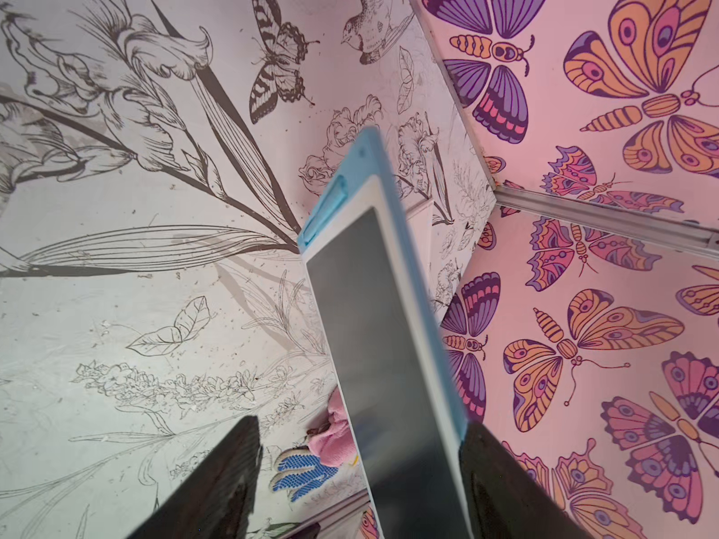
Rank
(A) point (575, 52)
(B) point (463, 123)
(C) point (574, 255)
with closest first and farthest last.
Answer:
(A) point (575, 52), (B) point (463, 123), (C) point (574, 255)

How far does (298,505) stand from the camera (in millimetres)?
508

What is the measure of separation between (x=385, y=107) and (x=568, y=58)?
8.44 inches

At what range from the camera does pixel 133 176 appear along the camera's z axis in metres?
0.207

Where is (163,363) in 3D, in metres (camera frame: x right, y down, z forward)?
(-0.171, 0.077, 0.267)

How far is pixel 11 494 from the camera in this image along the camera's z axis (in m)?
0.222

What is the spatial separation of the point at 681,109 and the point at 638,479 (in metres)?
0.525

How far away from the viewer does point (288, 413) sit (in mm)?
411

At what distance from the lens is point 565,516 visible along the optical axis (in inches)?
2.40

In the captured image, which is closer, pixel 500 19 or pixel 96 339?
pixel 96 339

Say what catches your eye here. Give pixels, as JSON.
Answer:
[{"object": "drawing tablet", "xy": [365, 303]}]

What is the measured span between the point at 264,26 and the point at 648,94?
41.2 centimetres

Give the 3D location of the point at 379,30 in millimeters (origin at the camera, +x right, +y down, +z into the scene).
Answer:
(20, -229, 303)

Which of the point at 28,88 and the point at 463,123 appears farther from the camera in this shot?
the point at 463,123

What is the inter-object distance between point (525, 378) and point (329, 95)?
609 mm

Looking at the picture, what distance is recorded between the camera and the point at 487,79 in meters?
0.415

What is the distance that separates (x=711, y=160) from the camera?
0.373 meters

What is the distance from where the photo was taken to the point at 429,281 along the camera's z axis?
1.885 ft
